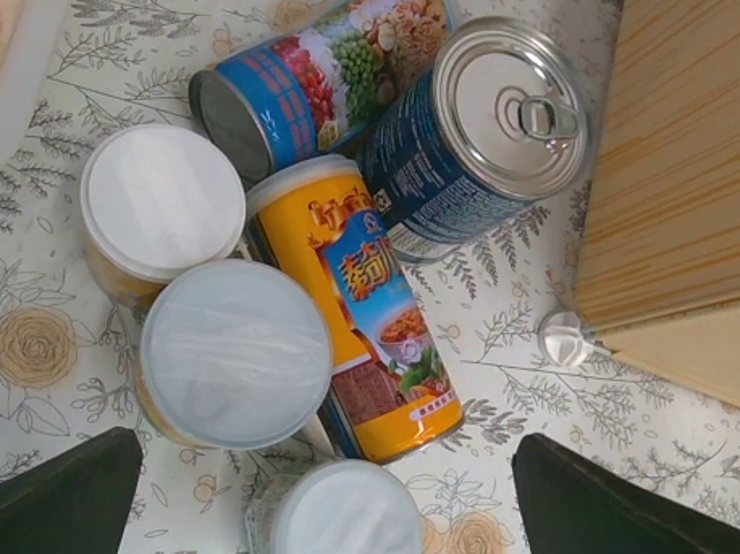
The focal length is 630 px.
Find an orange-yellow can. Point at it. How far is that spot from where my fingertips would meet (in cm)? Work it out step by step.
Where the fingertips would meet: at (318, 447), depth ≈ 14.9 cm
Orange-yellow can: at (372, 336), depth ≈ 29.0 cm
Forward = object depth - fingertip depth = 29.0 - 14.9 = 14.1 cm
Right of the fingertips ≈ 2.1 cm
Down from the fingertips ≈ -3.3 cm
Straight-line distance = sqrt(forward^2 + right^2 + down^2) = sqrt(14.1^2 + 2.1^2 + (-3.3)^2) = 14.6 cm
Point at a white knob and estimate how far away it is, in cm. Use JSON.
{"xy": [561, 336], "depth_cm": 39.0}
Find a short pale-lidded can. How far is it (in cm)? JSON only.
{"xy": [340, 538], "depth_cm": 26.5}
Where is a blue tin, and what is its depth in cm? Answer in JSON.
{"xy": [485, 126], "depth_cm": 27.3}
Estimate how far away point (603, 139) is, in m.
0.423
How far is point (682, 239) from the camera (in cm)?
33.1
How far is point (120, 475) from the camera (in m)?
0.141
